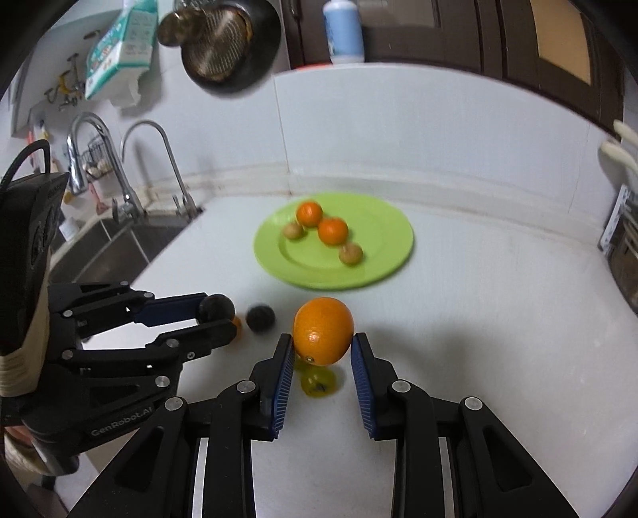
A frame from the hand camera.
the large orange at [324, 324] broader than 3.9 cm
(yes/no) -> No.
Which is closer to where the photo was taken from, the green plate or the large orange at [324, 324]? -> The nearer one is the large orange.
